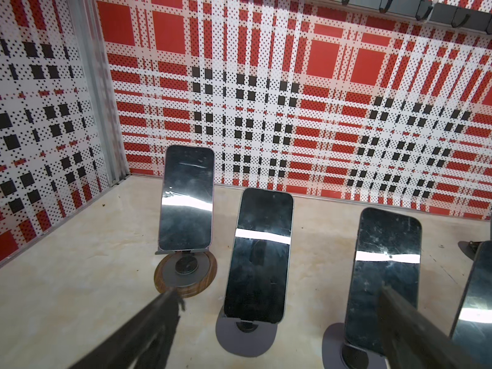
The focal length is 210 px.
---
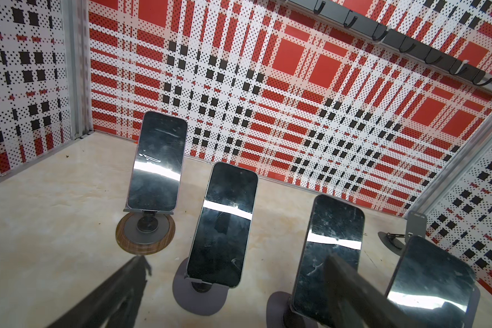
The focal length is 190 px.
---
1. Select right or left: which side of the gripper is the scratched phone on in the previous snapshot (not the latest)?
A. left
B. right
B
